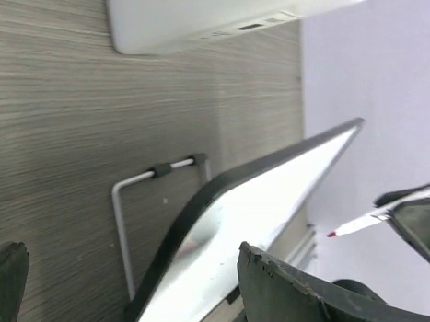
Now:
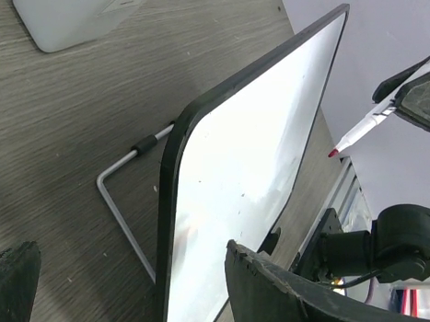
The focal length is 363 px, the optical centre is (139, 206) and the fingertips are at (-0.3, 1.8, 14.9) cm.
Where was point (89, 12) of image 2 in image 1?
[177, 36]
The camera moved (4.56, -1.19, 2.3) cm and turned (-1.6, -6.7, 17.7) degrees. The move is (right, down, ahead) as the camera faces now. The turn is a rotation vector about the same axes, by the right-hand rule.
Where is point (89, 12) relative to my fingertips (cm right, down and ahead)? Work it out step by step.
Match in image 1: (177, 36)
Lens distortion: small
With the camera's turn undone = (177, 36) rotated by (1.6, 6.7, -17.7) degrees = (164, 12)
Disparity in x = 164 - 89 = 75 px
Pixels from centre = 164 - 139 = 25 px
Depth = (focal length × move right - pixels from centre × move ahead) / disparity = (363 × 4.56 - 25 × 2.3) / 75 = (1655.28 - 57.5) / 75 = 1597.78 / 75 = 21.3 cm
Right of the camera = (x - centre x) × depth / focal length = (89 - 139) × 21.3 / 363 = -2.9 cm
Down from the camera = (y - centre y) × depth / focal length = (12 - 206) × 21.3 / 363 = -11.4 cm
Offset = (right, down, depth) - fingertips = (-2.9, -11.4, 21.3) - (-0.3, 1.8, 14.9) = (-2.6, -13.2, 6.4) cm
Between the fingers? no
